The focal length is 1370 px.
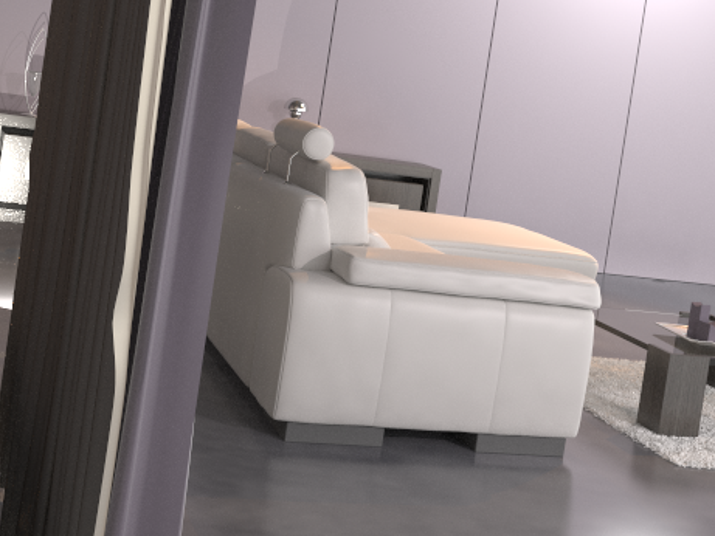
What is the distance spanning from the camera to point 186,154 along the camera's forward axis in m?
2.09

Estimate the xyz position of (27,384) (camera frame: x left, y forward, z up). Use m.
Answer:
(0.64, 2.76, -0.22)

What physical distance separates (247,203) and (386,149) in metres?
3.89

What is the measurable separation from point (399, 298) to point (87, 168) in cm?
172

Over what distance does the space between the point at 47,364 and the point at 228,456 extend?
1.18m

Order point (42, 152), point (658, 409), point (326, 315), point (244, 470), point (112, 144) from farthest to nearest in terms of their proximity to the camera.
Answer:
point (658, 409), point (326, 315), point (244, 470), point (42, 152), point (112, 144)

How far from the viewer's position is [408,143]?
822cm

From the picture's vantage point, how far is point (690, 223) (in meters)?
8.85

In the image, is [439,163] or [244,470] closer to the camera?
[244,470]

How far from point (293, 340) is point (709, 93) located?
5.68 meters

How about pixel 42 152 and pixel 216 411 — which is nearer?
pixel 42 152

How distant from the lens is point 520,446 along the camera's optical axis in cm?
406

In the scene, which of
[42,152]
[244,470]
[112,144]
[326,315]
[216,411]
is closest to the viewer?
[112,144]

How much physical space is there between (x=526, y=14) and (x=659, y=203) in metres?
1.53

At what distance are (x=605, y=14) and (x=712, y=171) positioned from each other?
4.21 ft

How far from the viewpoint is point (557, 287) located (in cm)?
398

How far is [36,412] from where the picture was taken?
256cm

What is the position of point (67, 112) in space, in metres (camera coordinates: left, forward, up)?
(0.56, 2.69, 0.30)

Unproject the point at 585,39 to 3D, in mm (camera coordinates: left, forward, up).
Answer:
(-1423, 8427, 1423)

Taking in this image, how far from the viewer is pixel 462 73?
27.0ft

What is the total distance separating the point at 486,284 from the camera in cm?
390

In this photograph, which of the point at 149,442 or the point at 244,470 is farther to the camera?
the point at 244,470

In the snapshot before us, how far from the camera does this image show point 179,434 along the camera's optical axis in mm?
2163
